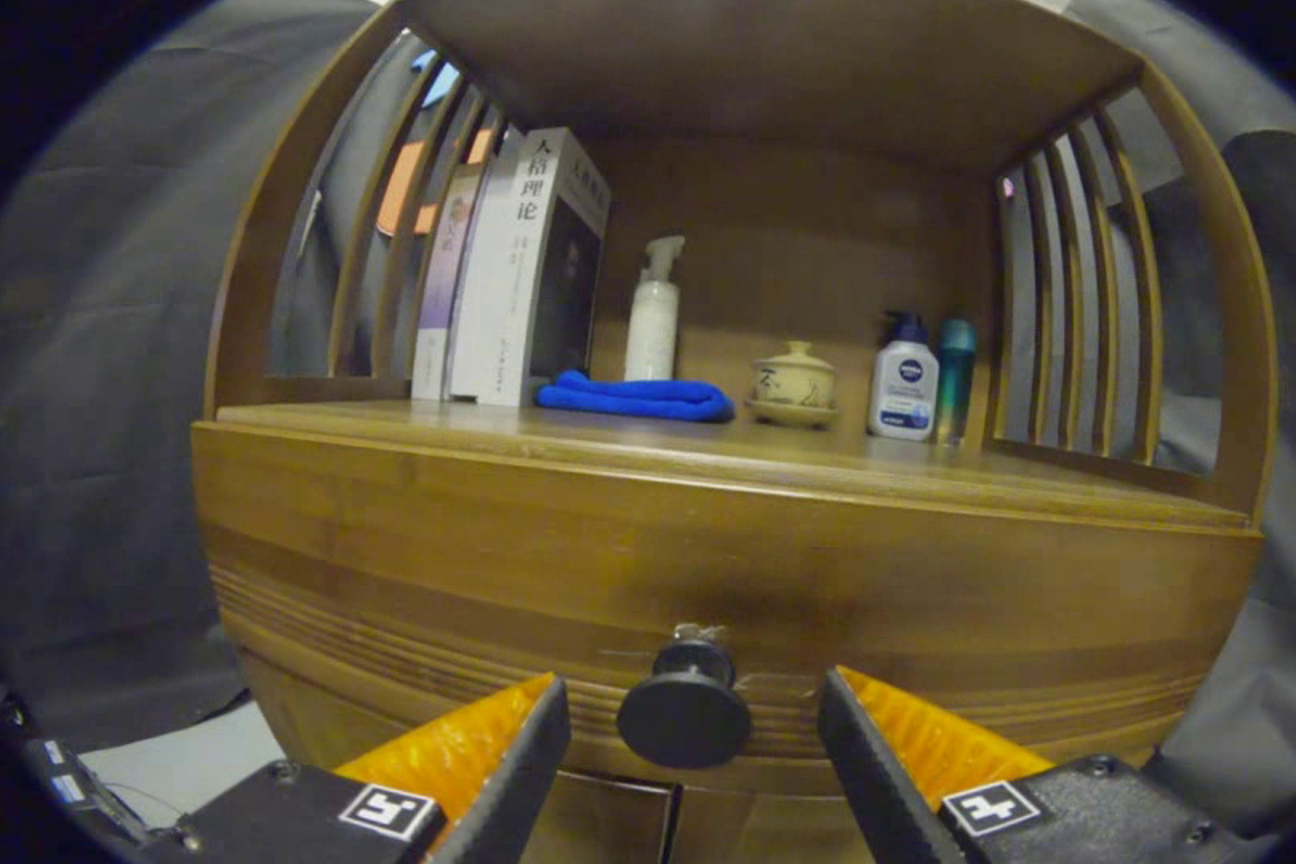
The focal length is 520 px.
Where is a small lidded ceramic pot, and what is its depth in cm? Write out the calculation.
Pixel: (794, 378)
Edges: (753, 378), (836, 388)
Size in the image = sqrt((836 - 753)^2 + (388 - 378)^2) = 84 px
Real size: about 9.0 cm
Distance = focal length * real size / size in the image = 520 * 9.0 / 84 = 55.7 cm
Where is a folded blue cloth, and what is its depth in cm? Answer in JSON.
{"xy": [637, 396], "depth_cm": 50.1}
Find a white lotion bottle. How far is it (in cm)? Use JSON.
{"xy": [903, 378], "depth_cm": 51.5}
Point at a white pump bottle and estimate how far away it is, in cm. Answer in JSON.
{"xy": [652, 311], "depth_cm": 53.5}
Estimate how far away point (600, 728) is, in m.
0.16
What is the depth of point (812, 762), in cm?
15.7
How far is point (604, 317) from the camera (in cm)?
58.6
